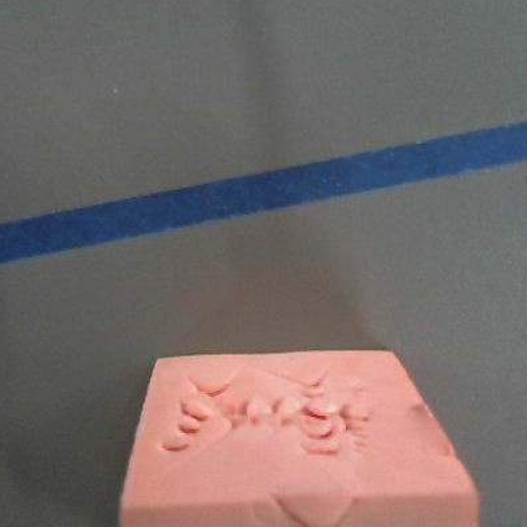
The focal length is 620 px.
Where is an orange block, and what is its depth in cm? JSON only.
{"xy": [314, 439], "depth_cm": 12.3}
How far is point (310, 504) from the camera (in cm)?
10.6
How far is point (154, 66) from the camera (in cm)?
14.6
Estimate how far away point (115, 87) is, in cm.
14.7
